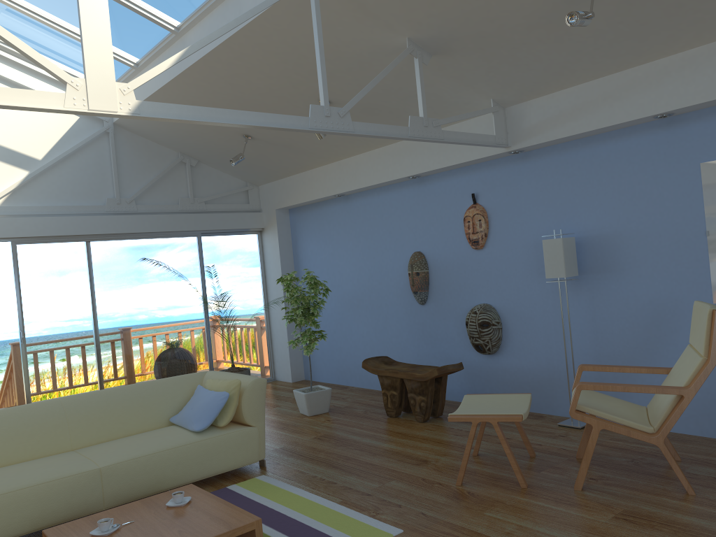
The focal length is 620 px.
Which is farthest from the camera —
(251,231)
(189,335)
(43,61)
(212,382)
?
(251,231)

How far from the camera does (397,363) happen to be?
5.83m

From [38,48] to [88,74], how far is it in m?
4.05

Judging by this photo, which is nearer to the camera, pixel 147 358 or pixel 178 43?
pixel 178 43

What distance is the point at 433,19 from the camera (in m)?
4.13

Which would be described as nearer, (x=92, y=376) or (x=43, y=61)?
(x=43, y=61)

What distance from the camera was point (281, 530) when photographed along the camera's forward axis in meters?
3.31

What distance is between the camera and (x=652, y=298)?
443cm

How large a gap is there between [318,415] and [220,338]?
230cm

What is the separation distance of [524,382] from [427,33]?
2973 millimetres

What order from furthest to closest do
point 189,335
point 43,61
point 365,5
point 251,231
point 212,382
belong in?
point 251,231, point 189,335, point 212,382, point 365,5, point 43,61

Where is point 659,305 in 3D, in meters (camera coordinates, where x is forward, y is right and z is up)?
(4.40, 2.14, -0.26)

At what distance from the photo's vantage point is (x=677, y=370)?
12.0ft

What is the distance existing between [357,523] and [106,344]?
14.7 ft

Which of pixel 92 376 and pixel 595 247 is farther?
pixel 92 376

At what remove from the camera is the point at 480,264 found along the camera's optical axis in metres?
5.62

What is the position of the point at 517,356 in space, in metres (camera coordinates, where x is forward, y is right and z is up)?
(5.38, 1.38, -0.76)

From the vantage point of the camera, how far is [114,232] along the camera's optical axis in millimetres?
6850

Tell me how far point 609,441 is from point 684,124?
2.23 meters

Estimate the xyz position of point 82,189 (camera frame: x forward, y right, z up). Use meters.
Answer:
(6.76, -3.00, 0.87)

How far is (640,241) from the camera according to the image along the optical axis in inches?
176

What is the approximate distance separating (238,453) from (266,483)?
0.32 meters

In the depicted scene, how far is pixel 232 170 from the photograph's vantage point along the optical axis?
773 centimetres
